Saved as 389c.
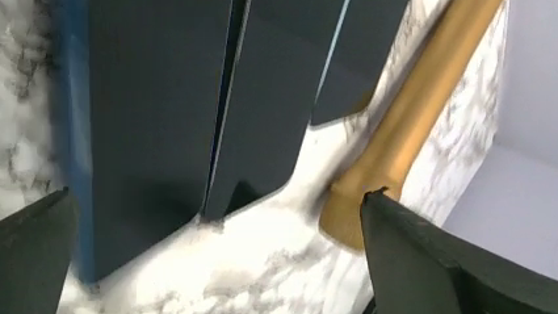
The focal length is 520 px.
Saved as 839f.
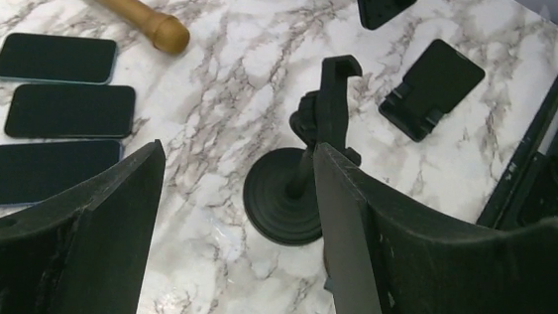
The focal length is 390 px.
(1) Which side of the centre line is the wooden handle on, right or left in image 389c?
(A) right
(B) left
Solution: A
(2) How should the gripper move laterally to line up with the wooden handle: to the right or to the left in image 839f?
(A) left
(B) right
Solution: A
